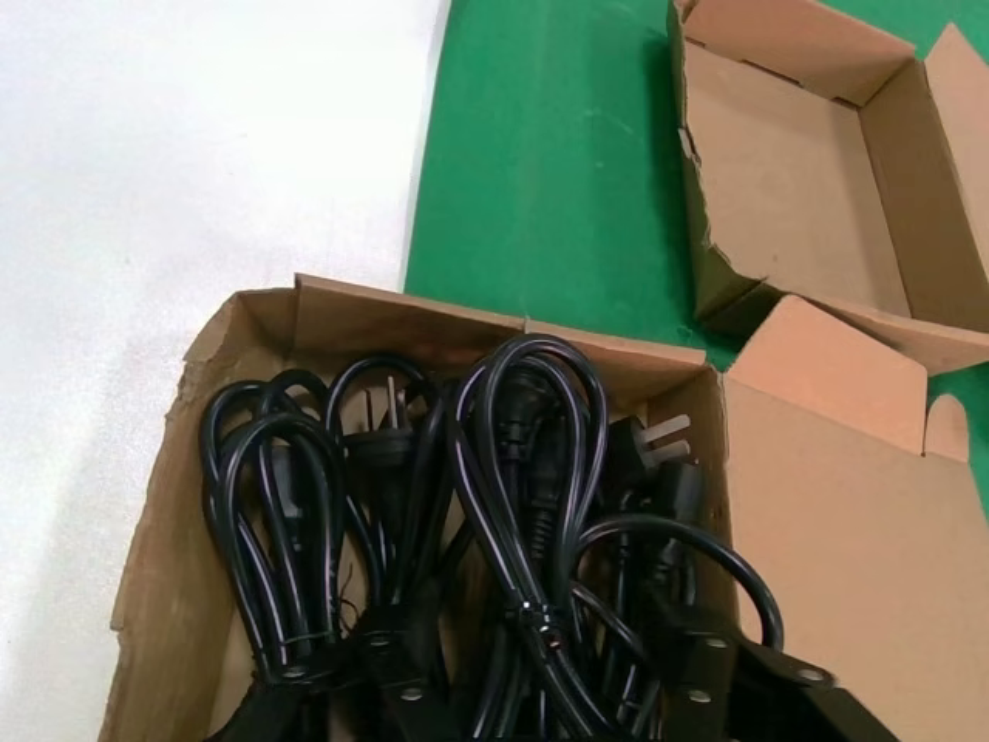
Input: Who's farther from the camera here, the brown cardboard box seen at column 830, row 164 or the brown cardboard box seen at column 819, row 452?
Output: the brown cardboard box seen at column 830, row 164
